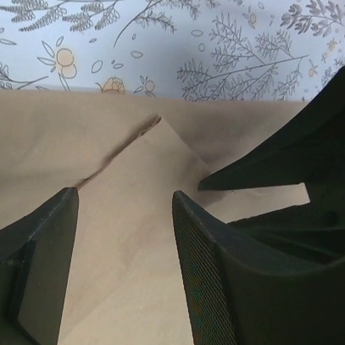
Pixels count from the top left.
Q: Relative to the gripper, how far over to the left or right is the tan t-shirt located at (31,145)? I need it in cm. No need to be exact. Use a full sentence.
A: The left/right gap between the gripper fingers and the tan t-shirt located at (31,145) measures 5 cm left.
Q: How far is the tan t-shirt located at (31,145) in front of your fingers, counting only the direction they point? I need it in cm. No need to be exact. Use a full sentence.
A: The remaining forward travel before the fingers are even with the tan t-shirt located at (31,145) is 4 cm.
